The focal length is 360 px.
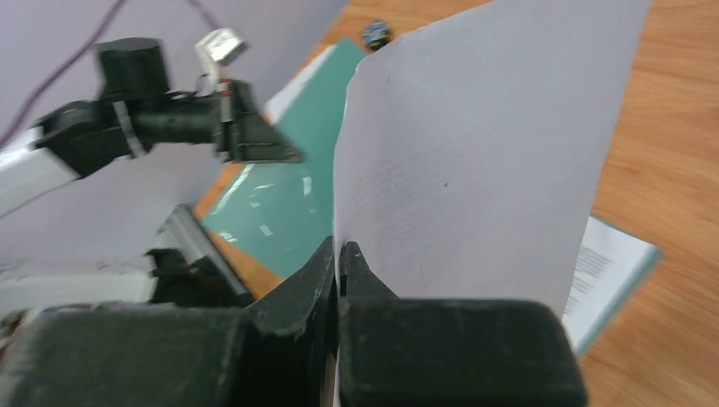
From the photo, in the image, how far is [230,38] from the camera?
435mm

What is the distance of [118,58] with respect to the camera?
0.380 meters

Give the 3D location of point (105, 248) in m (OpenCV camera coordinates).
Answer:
(-0.574, 0.107, 0.826)

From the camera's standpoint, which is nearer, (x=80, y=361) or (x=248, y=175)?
(x=80, y=361)

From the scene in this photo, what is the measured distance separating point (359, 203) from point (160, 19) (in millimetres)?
757

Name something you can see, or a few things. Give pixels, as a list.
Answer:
- raised sheet (475, 170)

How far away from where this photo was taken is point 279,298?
8.4cm

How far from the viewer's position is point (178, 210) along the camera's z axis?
0.863 m

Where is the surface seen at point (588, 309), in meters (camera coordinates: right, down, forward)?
(0.248, 0.116, 0.384)

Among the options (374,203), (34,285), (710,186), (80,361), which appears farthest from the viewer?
(34,285)

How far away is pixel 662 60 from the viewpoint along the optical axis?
0.444 m

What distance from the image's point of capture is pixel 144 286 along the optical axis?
1.790 ft

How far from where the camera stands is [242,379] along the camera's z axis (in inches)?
1.52

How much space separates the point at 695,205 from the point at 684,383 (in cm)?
17.6

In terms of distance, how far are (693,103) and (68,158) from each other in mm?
704

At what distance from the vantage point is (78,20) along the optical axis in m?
0.622

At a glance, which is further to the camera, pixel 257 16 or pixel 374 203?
pixel 257 16

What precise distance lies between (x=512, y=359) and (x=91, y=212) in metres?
0.944
